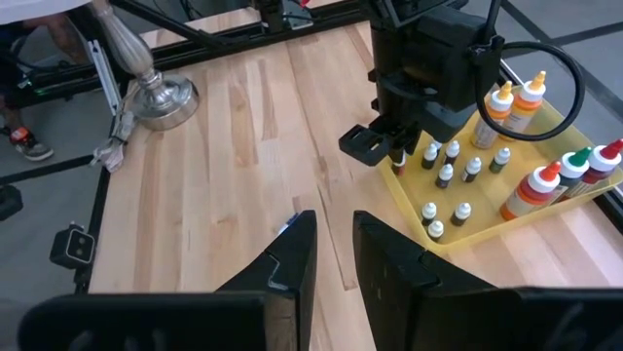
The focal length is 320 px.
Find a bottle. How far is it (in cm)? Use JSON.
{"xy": [532, 193], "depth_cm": 36.6}
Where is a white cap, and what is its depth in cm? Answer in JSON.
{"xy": [435, 228], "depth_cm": 40.1}
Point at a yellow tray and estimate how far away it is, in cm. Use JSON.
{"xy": [485, 193], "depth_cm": 45.6}
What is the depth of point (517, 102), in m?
0.45
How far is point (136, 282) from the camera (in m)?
0.46
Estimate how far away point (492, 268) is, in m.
0.40
